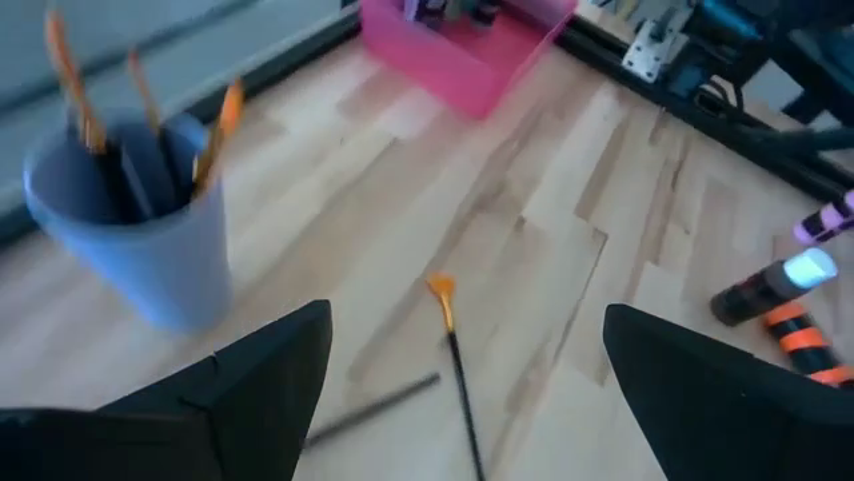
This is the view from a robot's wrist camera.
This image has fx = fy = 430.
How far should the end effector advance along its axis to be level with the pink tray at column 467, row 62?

approx. 36.7 cm

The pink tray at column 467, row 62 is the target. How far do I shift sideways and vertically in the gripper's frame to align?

right by 2.5 cm and up by 7.9 cm

